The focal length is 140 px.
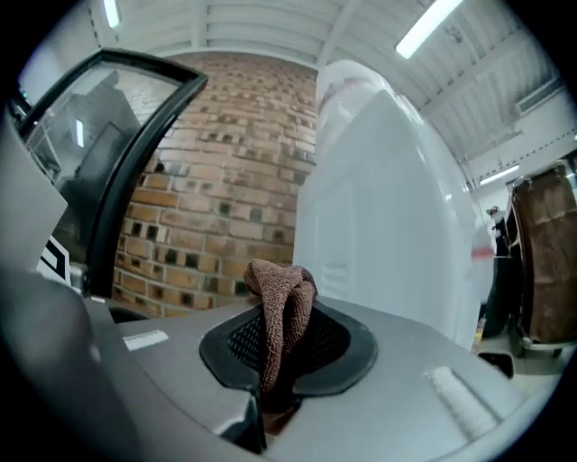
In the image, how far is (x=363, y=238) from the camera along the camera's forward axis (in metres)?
0.113

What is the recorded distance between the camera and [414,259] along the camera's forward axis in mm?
65

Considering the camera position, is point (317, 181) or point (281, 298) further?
point (317, 181)

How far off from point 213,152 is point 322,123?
41.1cm

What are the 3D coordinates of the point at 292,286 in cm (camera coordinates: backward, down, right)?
(-8.2, 3.7, 0.2)

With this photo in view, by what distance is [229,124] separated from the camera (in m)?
0.491

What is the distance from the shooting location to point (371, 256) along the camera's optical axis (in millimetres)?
101

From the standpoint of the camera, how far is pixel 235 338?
52mm

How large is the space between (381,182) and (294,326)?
0.126 m

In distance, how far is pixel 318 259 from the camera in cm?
18.9

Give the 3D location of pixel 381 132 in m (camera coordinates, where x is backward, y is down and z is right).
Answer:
(-0.095, -0.087, 0.084)

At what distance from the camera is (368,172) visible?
114 mm

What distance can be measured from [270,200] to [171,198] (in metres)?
0.350

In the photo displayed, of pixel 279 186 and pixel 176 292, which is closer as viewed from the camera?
pixel 176 292

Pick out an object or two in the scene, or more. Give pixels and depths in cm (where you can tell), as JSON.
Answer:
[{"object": "cloth", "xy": [280, 306]}, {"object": "dispenser", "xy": [387, 226], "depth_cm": 9.0}]

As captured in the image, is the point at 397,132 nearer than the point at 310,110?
Yes

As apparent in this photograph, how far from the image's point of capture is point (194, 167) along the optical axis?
41.6cm

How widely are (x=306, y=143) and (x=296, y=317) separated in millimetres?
682
